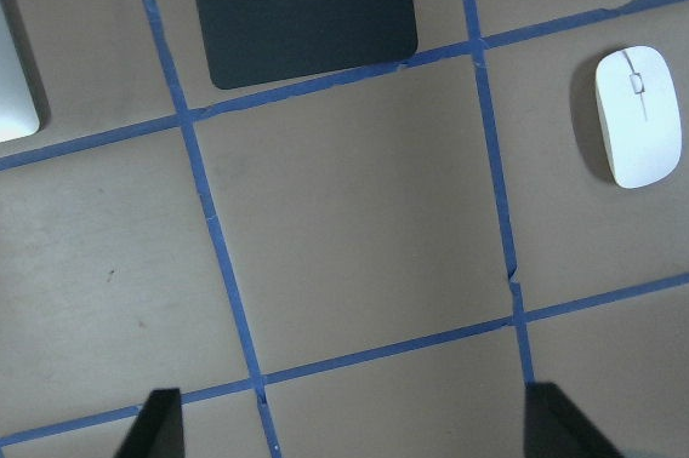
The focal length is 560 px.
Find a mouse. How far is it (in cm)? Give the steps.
Location: (638, 109)
Endpoints: (627, 47), (651, 182)
Span in pixels = sqrt((651 - 627)^2 + (182 - 47)^2) = 137 px
Actual span: about 11.1 cm
Depth = focal length * actual span / span in pixels = 560 * 11.1 / 137 = 45.4 cm
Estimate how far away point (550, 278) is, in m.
0.491
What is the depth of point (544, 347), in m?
0.505
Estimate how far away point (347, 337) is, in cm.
49.7
